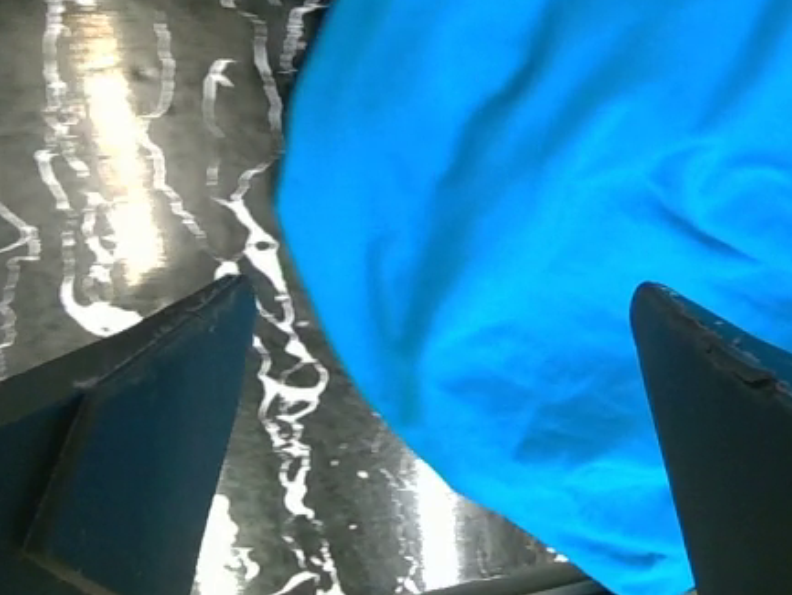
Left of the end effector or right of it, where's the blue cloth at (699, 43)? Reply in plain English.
My answer: right.
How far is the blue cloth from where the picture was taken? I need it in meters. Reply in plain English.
0.265 m, roughly.
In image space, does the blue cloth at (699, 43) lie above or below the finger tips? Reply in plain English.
The blue cloth at (699, 43) appears above the finger tips in the picture.
